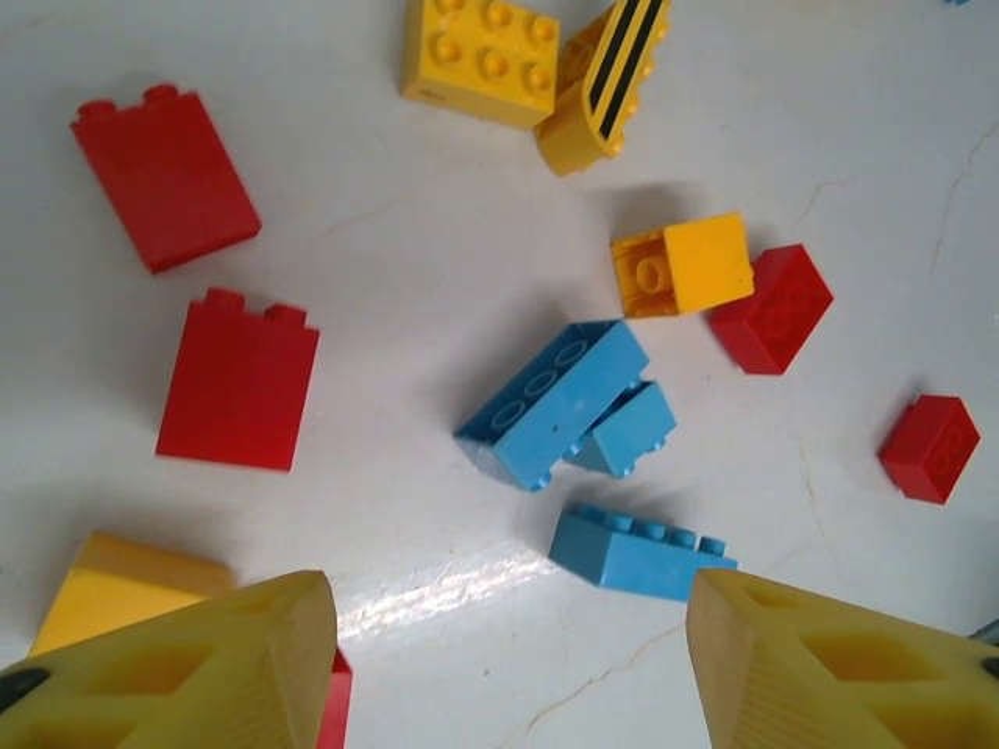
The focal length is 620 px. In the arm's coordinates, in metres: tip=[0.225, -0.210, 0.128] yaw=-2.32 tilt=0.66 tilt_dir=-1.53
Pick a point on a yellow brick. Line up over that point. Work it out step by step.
Yellow brick: pixel (479, 55)
Spot straight below the gripper: (337, 487)
Gap right in the image ≈ 0.040 m
Gap up in the image ≈ 0.136 m
Image right, in the arm's axes = (cos(yaw), sin(yaw)) = (cos(-2.32), sin(-2.32)) = (-0.681, -0.732)
Image up, in the arm's axes = (-sin(yaw), cos(yaw)) = (0.732, -0.681)
Move = gap right * image right + gap up * image up = 0.040 * (-0.681, -0.732) + 0.136 * (0.732, -0.681) = (0.072, -0.122) m
Goal = tip + move = (0.225, -0.210) + (0.072, -0.122) = (0.297, -0.332) m
Distance to move = sqrt(0.072^2 + (-0.122)^2) = 0.142 m
Lined up already (within 0.02 m)? 0.142 >= 0.02, so no
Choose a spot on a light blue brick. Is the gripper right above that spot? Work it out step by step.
Light blue brick: pixel (632, 428)
Spot straight below the gripper: (337, 487)
Gap right in the image ≈ 0.091 m
Gap up in the image ≈ 0.017 m
Image right, in the arm's axes = (cos(yaw), sin(yaw)) = (cos(-2.32), sin(-2.32)) = (-0.681, -0.732)
Image up, in the arm's axes = (-sin(yaw), cos(yaw)) = (0.732, -0.681)
Move = gap right * image right + gap up * image up = 0.091 * (-0.681, -0.732) + 0.017 * (0.732, -0.681) = (-0.050, -0.078) m
Goal = tip + move = (0.225, -0.210) + (-0.050, -0.078) = (0.175, -0.288) m
Distance to move = sqrt((-0.050)^2 + (-0.078)^2) = 0.093 m
Lined up (within 0.02 m)? 0.093 >= 0.02, so no
